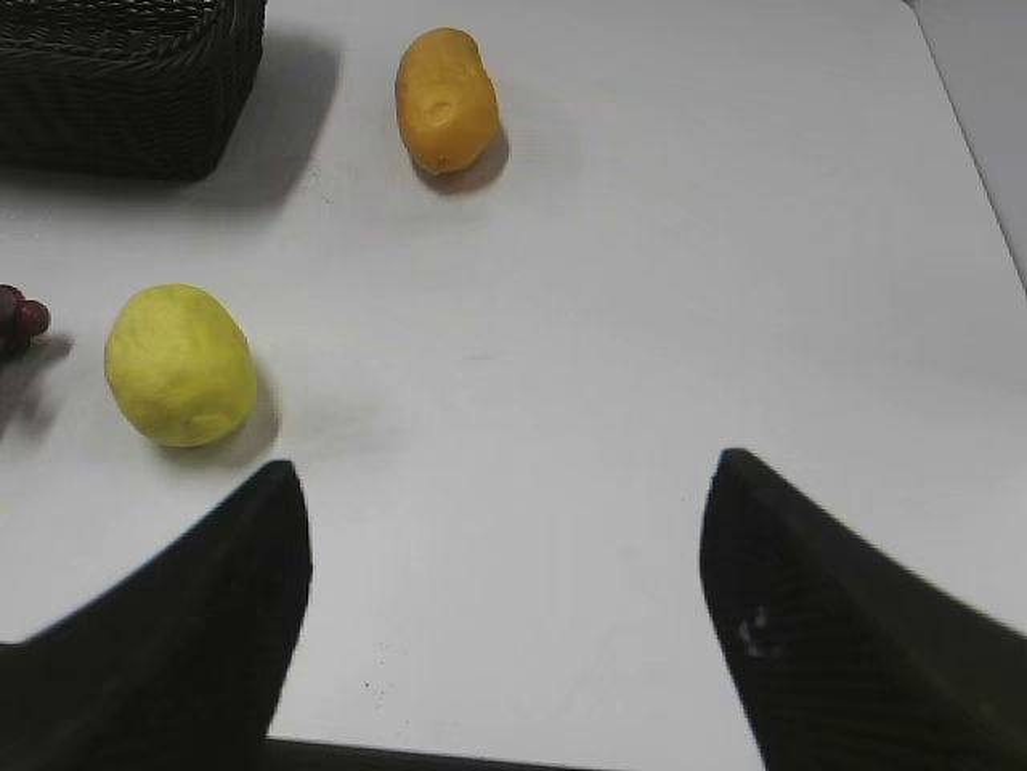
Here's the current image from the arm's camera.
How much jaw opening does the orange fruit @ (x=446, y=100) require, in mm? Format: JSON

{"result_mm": 60}

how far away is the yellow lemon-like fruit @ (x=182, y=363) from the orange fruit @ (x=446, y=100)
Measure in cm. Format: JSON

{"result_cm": 22.0}

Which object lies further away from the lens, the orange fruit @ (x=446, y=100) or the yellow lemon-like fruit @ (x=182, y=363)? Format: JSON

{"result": "orange fruit"}

